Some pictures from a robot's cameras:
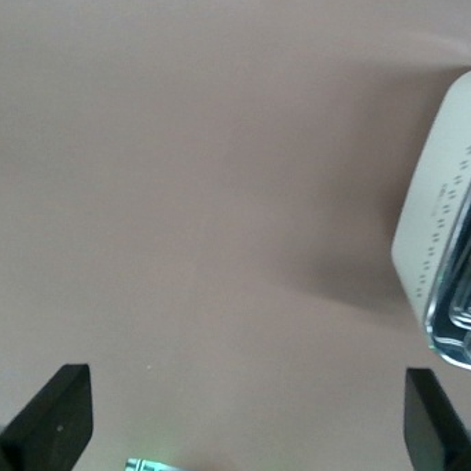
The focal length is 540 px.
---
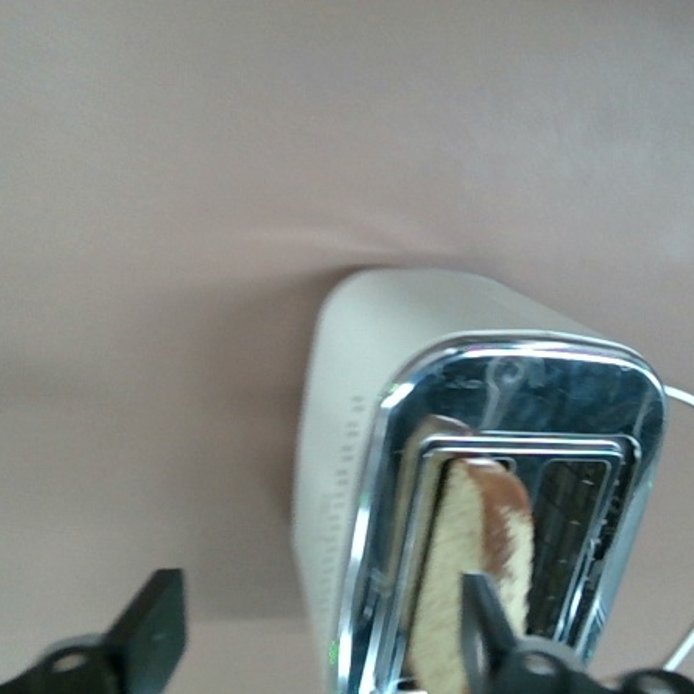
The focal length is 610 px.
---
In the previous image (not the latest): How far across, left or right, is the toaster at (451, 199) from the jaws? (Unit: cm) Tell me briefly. About 14.7 centimeters to the right.
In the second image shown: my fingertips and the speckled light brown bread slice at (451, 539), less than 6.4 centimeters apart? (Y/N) N
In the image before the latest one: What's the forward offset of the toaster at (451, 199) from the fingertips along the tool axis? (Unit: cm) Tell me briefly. 27.8 centimeters more.
